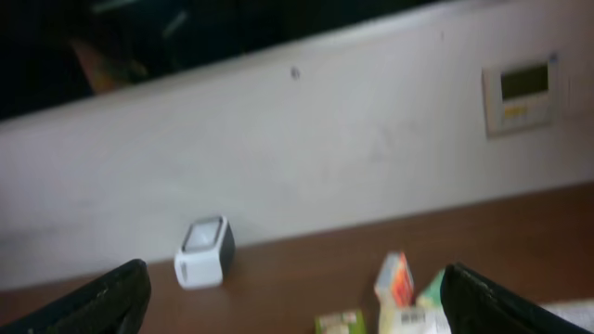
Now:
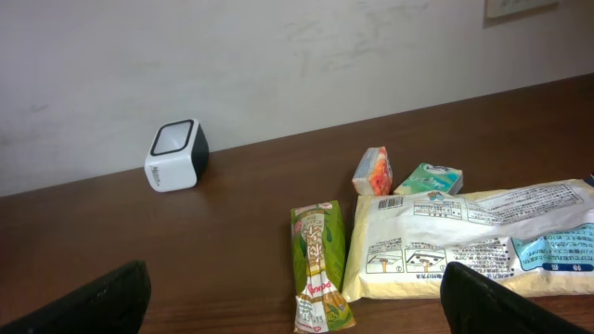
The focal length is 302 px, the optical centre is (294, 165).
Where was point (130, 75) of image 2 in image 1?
[171, 176]
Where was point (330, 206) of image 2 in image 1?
[354, 317]
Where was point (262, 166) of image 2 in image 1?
[285, 265]
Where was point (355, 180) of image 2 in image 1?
[376, 289]
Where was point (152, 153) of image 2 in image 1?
[183, 249]
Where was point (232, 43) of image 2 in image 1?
[262, 151]
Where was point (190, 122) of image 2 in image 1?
[220, 220]
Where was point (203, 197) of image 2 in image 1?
[228, 296]
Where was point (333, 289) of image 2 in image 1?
out of view
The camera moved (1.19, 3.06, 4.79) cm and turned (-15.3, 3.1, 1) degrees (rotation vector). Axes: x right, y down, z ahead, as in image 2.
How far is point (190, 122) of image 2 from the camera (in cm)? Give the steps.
In image 1: (220, 220)
Lens distortion: small
Corrected for the turn = (220, 220) rotated by (15.3, -3.1, -1) degrees = (204, 140)
Disparity in y = 140 - 122 = 18 px
Pixels from centre = 140 - 165 = -25 px
Depth = (focal length * move down - pixels from centre * move ahead) / disparity = (302 * 3.06 - (-25) * 4.79) / 18 = (924.12 - (-119.75)) / 18 = 1043.87 / 18 = 58.0 cm
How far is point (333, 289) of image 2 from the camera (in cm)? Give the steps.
In image 1: out of view, so can't triangulate
Depth ~ 23.3 cm
